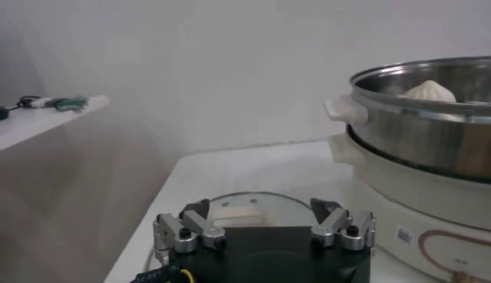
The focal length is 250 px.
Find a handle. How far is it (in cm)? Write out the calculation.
Location: (347, 111)
Opposite edges: (326, 110), (366, 108)
Span in pixels = sqrt((366 - 326)^2 + (110 - 108)^2) = 40 px
Physical span: about 4.8 cm
Distance = focal length * physical span / span in pixels = 250 * 4.8 / 40 = 30.0 cm
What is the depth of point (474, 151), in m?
0.22
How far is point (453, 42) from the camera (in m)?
0.61
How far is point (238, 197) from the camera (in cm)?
49.4
